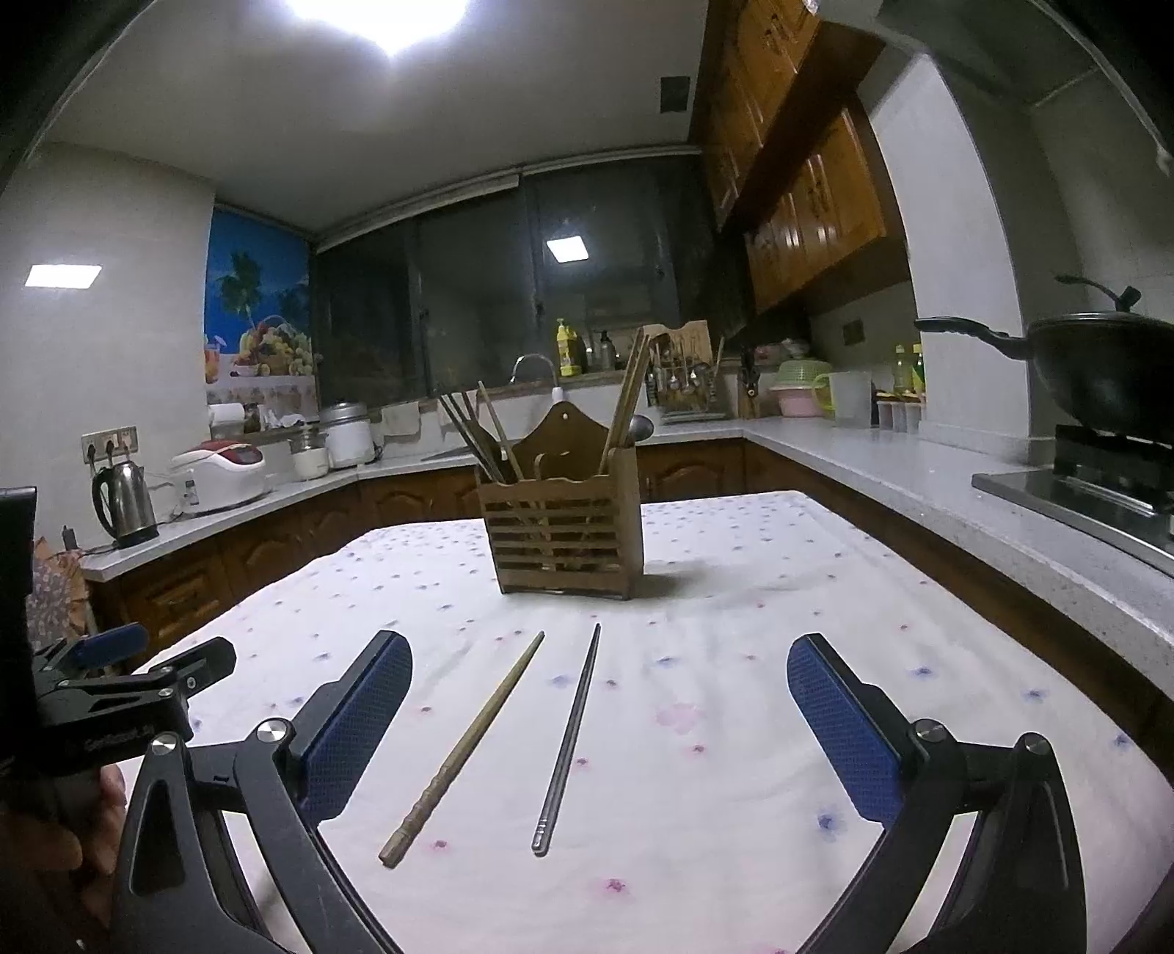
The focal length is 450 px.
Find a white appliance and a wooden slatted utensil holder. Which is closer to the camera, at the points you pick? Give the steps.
White appliance: at (218, 475), depth ≈ 99.1 cm
Wooden slatted utensil holder: at (564, 528), depth ≈ 41.7 cm
Compare the depths: 41.7 < 99.1
Answer: wooden slatted utensil holder
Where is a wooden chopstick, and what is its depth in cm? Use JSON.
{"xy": [401, 839], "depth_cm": 15.6}
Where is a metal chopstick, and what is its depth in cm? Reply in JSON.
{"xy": [540, 846], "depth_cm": 15.7}
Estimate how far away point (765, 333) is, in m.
1.949
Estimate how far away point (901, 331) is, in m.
1.129
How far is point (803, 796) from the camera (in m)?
0.160
